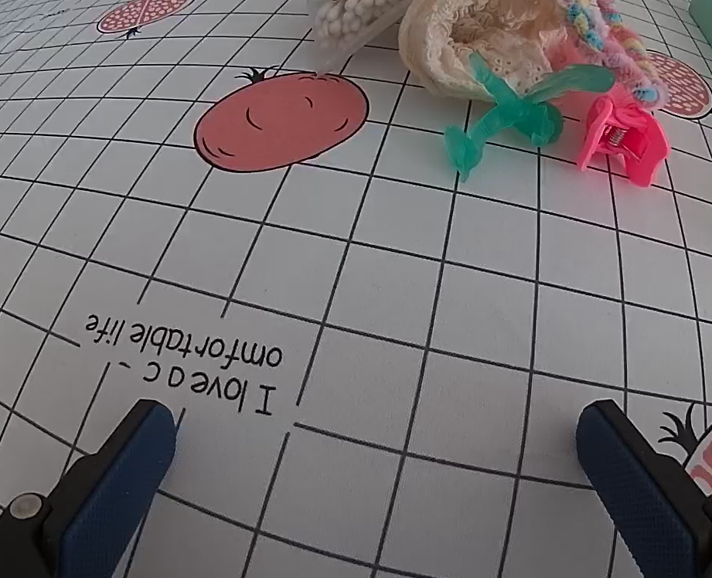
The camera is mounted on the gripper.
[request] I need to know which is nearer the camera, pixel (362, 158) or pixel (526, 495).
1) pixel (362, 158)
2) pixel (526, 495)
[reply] 2) pixel (526, 495)
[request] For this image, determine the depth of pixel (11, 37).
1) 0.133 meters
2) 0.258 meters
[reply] 2) 0.258 meters
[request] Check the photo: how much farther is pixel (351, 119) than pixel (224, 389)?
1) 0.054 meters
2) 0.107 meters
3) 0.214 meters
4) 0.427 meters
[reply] 1) 0.054 meters
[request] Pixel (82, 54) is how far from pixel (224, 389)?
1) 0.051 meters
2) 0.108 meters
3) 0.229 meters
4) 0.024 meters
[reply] 3) 0.229 meters
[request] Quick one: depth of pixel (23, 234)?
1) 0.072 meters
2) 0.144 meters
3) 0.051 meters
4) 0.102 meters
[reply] 2) 0.144 meters
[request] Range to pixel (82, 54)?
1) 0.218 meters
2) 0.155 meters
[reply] 1) 0.218 meters
